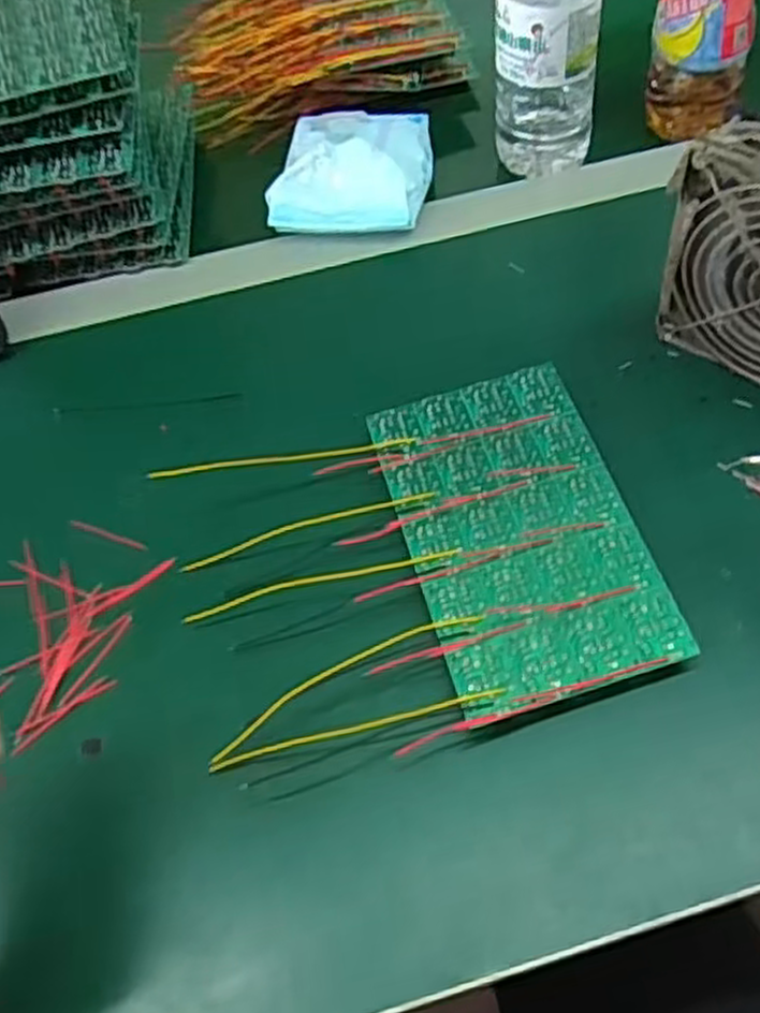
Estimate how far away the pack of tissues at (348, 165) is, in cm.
54.7
